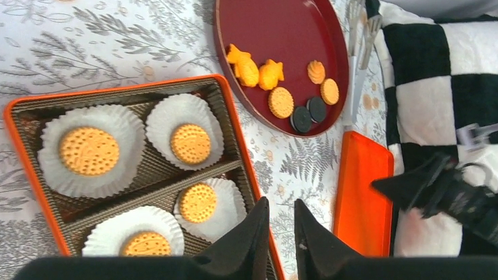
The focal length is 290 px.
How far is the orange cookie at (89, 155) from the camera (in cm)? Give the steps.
True size ~ 4.6 cm
Endpoints: (89, 127), (89, 175)
Size in the image = 175 - 127 = 48 px
Distance = focal length * true size / size in the image = 290 * 4.6 / 48 = 27.8 cm
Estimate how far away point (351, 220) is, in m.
0.600
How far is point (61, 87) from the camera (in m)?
0.276
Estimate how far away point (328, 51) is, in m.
0.571
